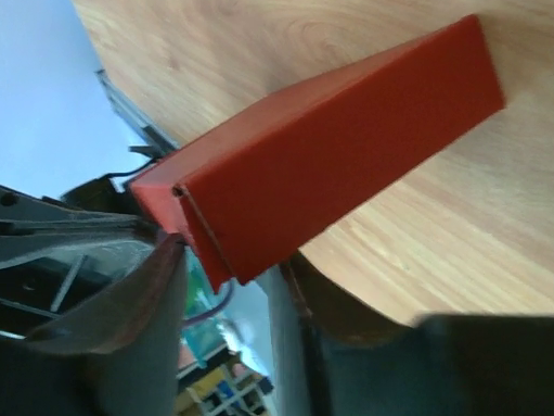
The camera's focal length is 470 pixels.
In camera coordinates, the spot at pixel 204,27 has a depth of 25.0 centimeters.
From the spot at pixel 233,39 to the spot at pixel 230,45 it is 0.7 centimeters.
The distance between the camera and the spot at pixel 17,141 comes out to 66.6 centimeters.
